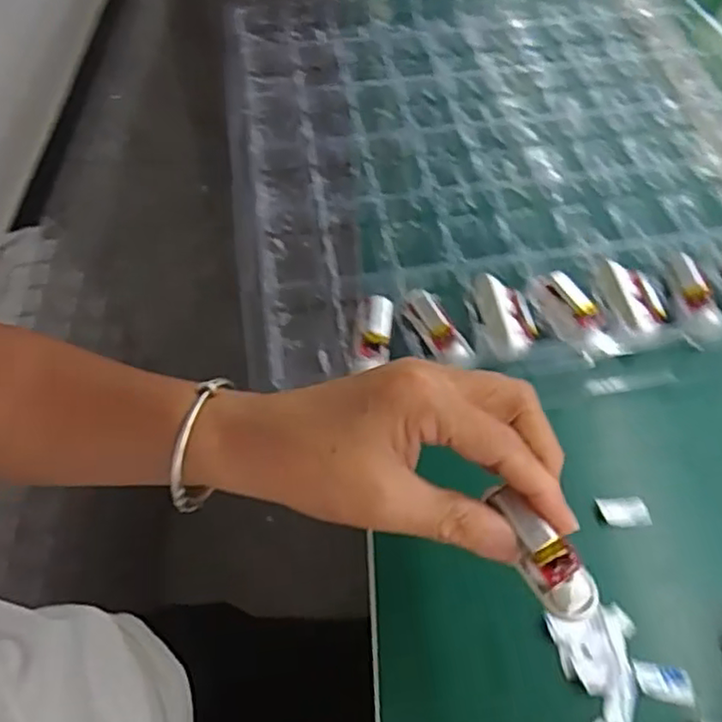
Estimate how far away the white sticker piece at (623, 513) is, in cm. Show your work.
Edges: (595, 514), (649, 512)
Actual size: about 2.9 cm
Size in the image = sqrt((649 - 595)^2 + (514 - 512)^2) = 54 px
Focal length: about 660 px
Depth = focal length * actual size / size in the image = 660 * 2.9 / 54 = 35.4 cm
